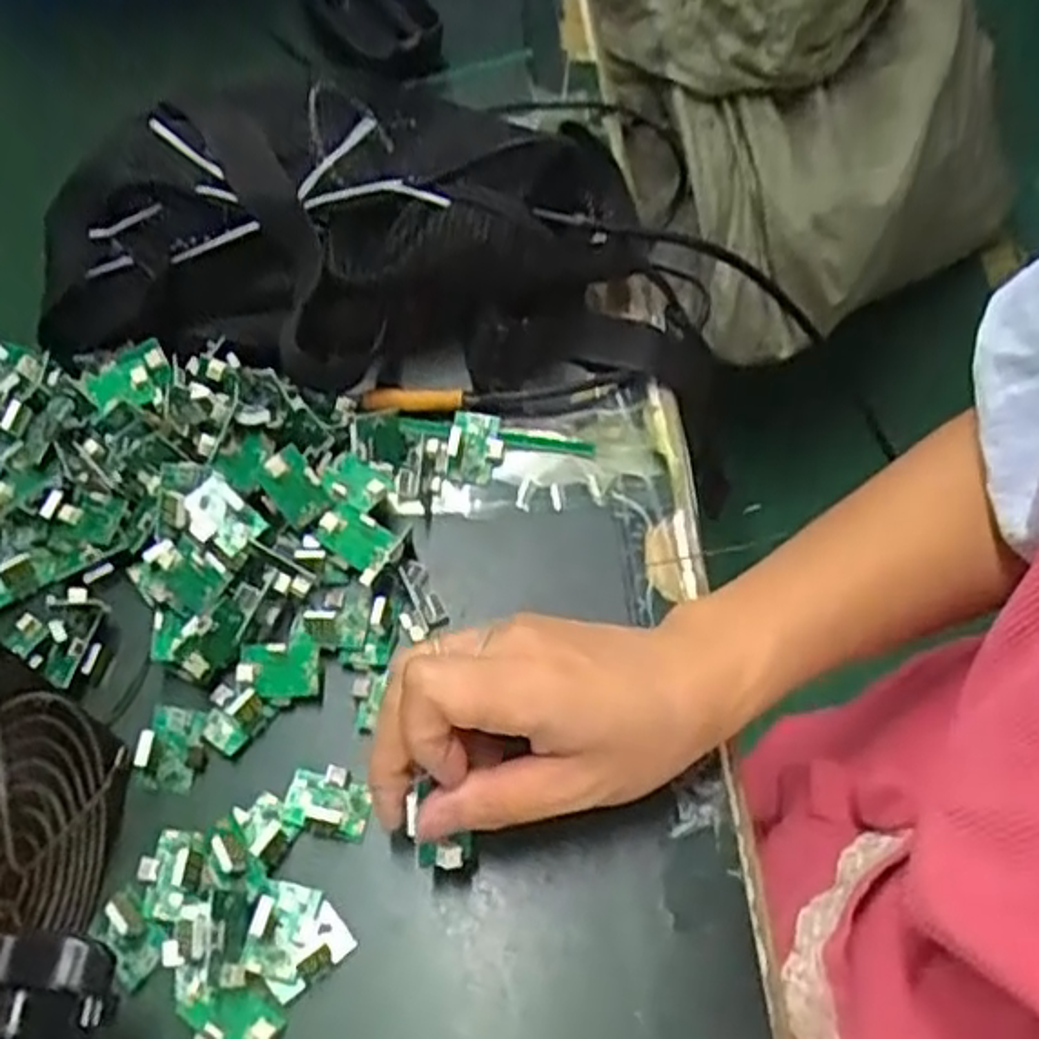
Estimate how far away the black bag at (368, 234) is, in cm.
46.3
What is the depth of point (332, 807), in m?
0.369
